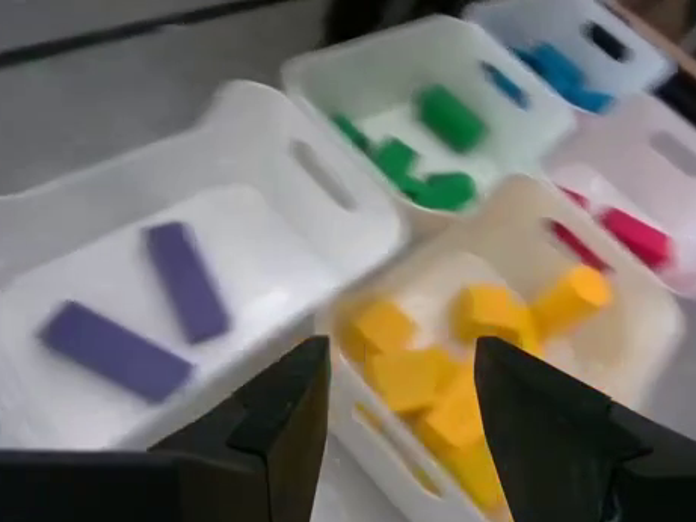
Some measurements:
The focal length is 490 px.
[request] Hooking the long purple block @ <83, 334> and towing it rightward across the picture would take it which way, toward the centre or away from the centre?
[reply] Toward the centre.
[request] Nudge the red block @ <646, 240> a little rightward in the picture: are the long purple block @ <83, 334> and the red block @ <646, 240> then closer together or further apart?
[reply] Further apart.
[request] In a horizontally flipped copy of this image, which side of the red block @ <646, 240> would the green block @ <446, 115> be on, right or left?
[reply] Right.
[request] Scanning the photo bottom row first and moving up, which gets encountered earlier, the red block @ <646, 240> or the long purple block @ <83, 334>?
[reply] The long purple block.
